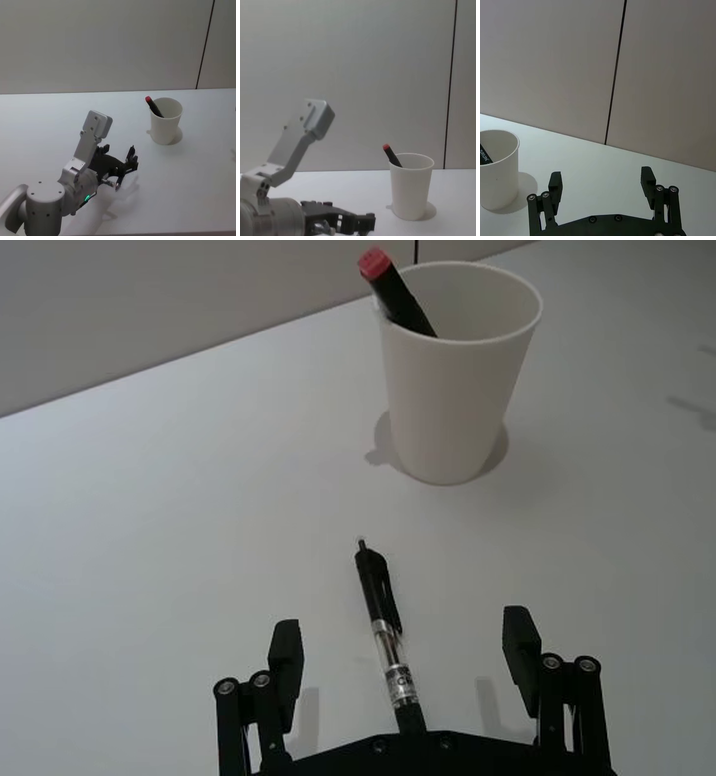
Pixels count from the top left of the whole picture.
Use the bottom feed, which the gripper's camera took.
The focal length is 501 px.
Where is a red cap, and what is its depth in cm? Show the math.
Location: (374, 263)
Endpoints: (362, 274), (383, 253)
Size in pixels = sqrt((383 - 362)^2 + (274 - 253)^2) = 30 px
Actual size ≈ 1.3 cm
Distance = focal length * actual size / size in pixels = 501 * 1.3 / 30 = 21.7 cm
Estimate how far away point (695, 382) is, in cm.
41.1
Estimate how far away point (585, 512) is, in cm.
31.2
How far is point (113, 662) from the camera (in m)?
0.234
